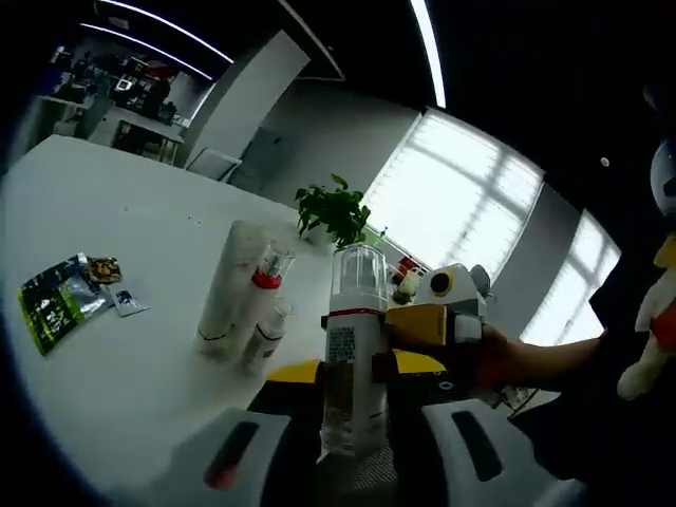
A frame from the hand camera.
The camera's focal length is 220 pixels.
- depth of the spot at [359, 154]: 2.7m
- camera-to-spot at [424, 161] distance: 2.4m
- depth to the spot at [455, 212]: 2.2m
- the spot at [458, 133] camera distance: 2.2m
- the spot at [260, 223] depth (from camera): 0.9m
